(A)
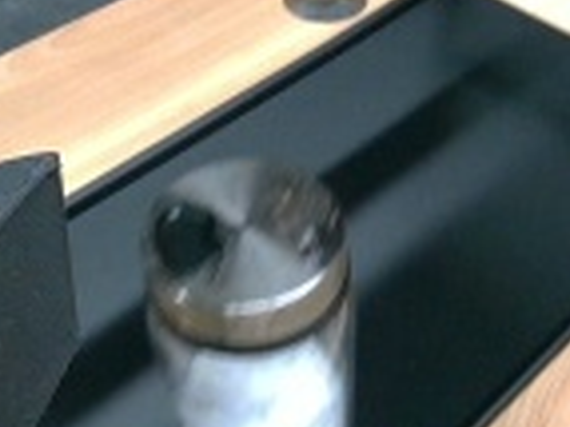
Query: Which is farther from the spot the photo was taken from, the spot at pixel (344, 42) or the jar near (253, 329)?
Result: The more distant is the spot at pixel (344, 42).
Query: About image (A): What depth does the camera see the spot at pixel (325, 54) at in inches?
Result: 17.1 in, roughly.
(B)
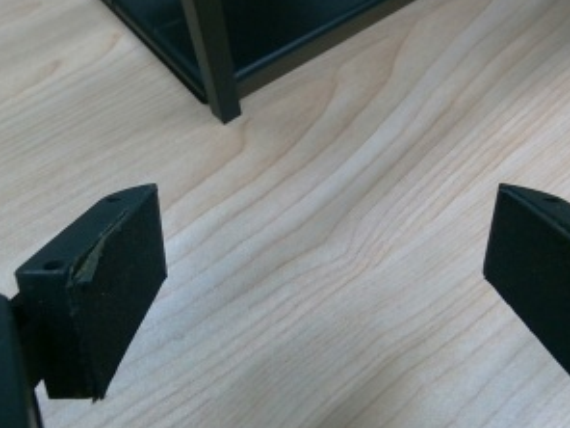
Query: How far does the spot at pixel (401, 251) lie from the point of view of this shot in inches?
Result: Approximately 8.0 in.
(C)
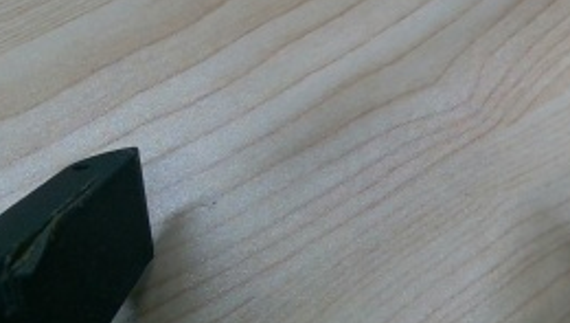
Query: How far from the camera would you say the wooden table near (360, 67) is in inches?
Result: It's 5.1 in away.
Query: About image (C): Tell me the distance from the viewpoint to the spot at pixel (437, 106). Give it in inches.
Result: 4.8 in or so.
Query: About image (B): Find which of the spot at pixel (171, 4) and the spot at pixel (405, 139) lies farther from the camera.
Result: The spot at pixel (171, 4) is the farther one.
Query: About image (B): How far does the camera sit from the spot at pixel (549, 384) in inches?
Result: I'd estimate 6.7 in.
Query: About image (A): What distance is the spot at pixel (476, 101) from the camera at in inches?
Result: Depth: 16.2 in.
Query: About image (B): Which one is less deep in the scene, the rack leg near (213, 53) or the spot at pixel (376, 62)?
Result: The rack leg near (213, 53), I think.
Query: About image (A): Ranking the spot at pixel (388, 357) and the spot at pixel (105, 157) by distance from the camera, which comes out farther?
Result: The spot at pixel (105, 157) is further away.
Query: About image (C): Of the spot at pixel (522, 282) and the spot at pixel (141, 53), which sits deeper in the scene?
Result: The spot at pixel (141, 53) is further away.
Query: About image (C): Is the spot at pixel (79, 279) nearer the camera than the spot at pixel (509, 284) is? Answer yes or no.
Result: yes
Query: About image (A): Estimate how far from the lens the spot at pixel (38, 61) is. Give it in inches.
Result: 17.7 in from the camera.
